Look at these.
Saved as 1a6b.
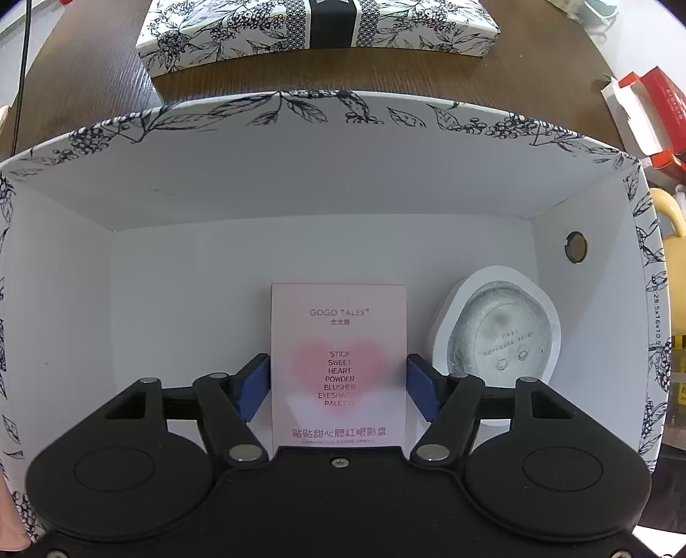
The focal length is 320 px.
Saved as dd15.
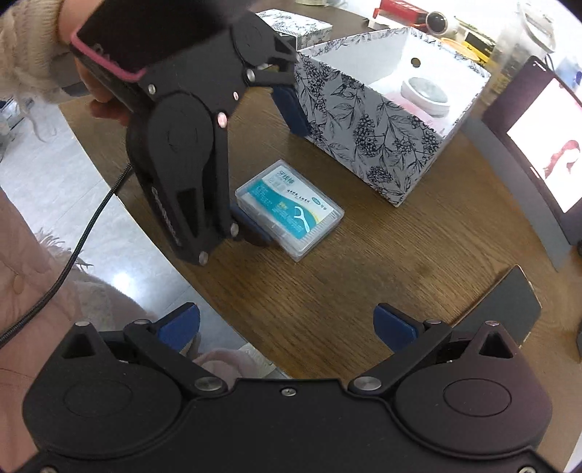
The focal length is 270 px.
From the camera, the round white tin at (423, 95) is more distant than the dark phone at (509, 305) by 113 millimetres.
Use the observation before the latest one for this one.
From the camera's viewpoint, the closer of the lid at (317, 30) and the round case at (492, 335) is the round case.
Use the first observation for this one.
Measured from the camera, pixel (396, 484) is 47 millimetres away.
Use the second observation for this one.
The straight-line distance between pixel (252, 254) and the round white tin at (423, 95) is 331 millimetres.
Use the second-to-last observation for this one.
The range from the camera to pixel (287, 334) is 129 millimetres.
